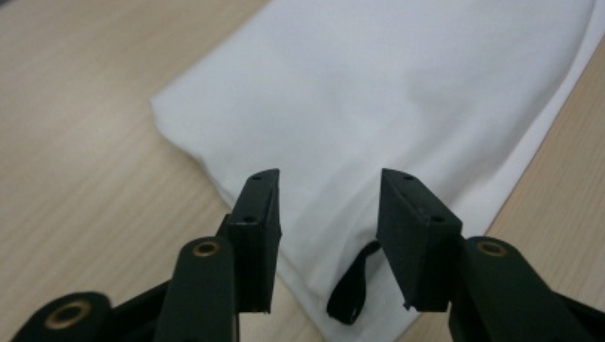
Please tell me whether the spot at pixel [474, 283] or the spot at pixel [46, 11] is farther from the camera.
The spot at pixel [46, 11].
What's the depth to the spot at pixel [379, 91]? Round it.
It's about 0.21 m away.
How far apart, point to point, are the spot at pixel [205, 202] and the spot at pixel [379, 91]? Round it.
About 0.13 m.
How much farther into the scene does the spot at pixel [196, 34] lie than the spot at pixel [205, 202]? Round it.
By about 0.09 m.
Depth of the spot at pixel [452, 149] from the viewer? Round it.
It's 0.18 m away.
